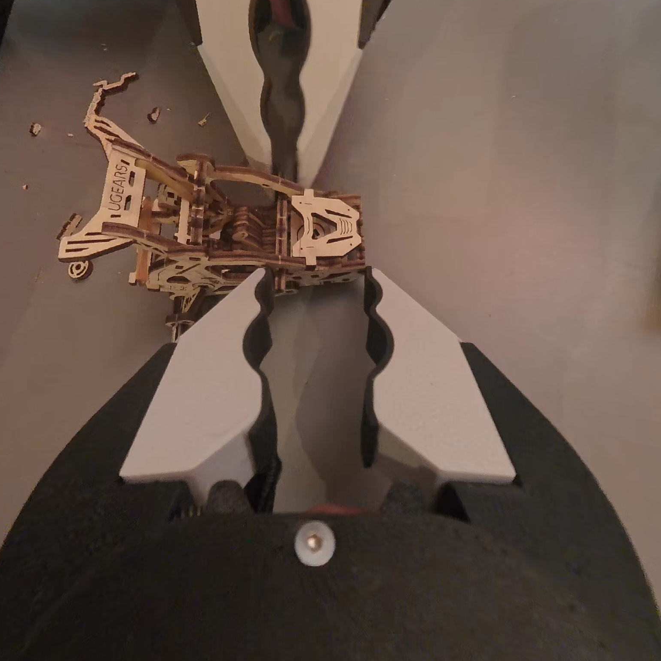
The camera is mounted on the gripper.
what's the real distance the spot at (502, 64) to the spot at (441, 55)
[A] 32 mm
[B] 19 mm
A
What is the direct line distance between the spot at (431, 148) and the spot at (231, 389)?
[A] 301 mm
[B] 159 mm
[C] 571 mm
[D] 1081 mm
B
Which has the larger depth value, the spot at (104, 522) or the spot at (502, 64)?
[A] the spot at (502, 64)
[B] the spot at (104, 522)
A
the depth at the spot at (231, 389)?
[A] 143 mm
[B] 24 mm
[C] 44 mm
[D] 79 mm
D
